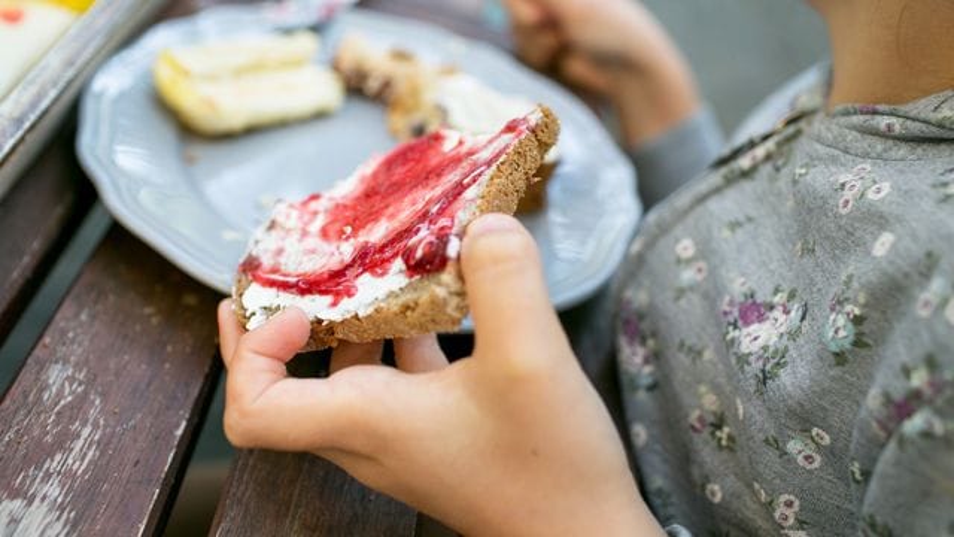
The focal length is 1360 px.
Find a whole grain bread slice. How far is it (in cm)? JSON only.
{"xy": [444, 285], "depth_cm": 36.6}
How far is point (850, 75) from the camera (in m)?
0.445
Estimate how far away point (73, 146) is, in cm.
49.7
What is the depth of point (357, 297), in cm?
39.3
